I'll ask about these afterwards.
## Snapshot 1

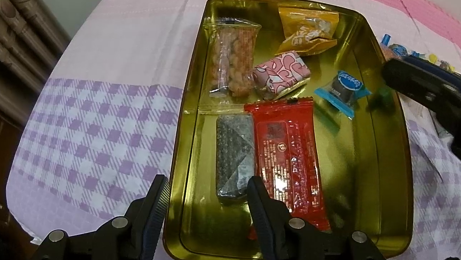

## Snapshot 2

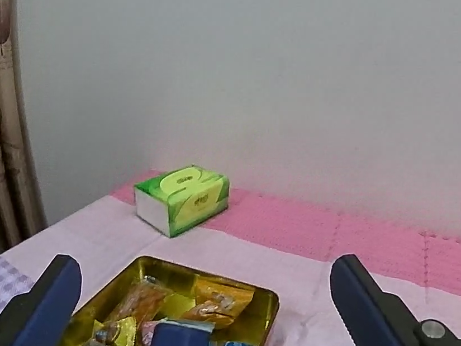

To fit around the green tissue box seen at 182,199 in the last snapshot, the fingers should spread 10.5 centimetres.
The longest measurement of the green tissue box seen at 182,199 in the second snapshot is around 16.4 centimetres.
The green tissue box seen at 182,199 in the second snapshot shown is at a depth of 52.8 centimetres.
